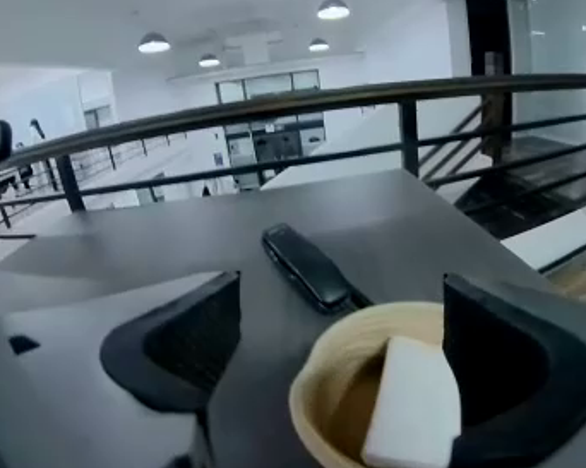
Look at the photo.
The remote located at (310, 270) is at a depth of 0.37 m.
Along the optical axis, pixel (556, 246) is offset behind pixel (449, 244) by 0.73 m.
The distance from the camera to pixel (362, 126) is 2.24 m.
Pixel (180, 91) has a depth from the camera of 7.46 m.
The camera is separated from pixel (573, 98) by 1.99 m.
Pixel (268, 107) has a depth from the camera of 0.81 m.
The direct distance between the remote located at (310, 270) and pixel (268, 107) works out to 0.66 m.
